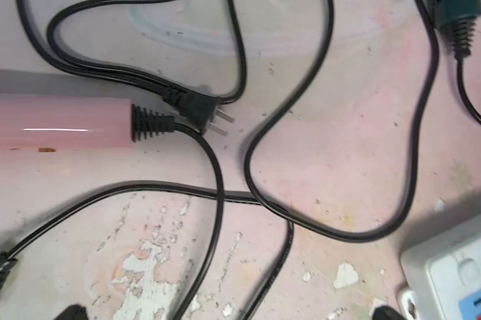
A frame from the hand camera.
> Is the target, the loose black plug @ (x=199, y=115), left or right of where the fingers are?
Left
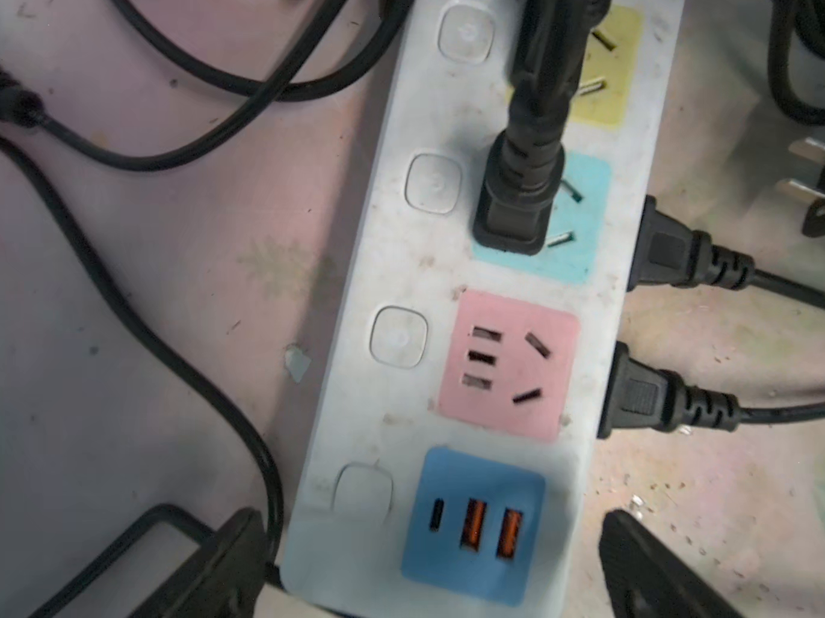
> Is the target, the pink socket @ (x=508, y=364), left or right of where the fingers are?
Right
